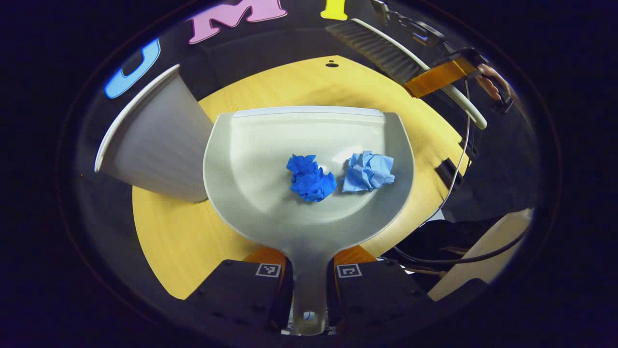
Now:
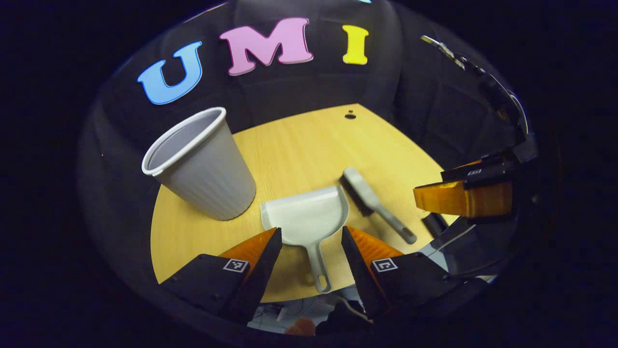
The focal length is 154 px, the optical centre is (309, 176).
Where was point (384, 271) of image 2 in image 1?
on the gripper
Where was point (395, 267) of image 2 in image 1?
on the gripper
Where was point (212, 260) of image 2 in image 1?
on the gripper
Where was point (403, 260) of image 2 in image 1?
on the gripper
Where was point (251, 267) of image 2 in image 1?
on the gripper
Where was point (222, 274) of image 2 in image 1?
on the gripper
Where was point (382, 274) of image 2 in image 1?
on the gripper
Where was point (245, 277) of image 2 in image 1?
on the gripper
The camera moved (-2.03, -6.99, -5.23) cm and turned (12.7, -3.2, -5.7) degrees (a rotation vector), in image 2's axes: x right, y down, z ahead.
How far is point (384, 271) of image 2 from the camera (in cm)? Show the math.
Same point in image 1: it moves with the camera, so can't triangulate
Estimated depth ≈ 6.1 cm
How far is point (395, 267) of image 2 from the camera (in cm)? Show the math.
Same point in image 1: it moves with the camera, so can't triangulate
Estimated depth ≈ 6.2 cm
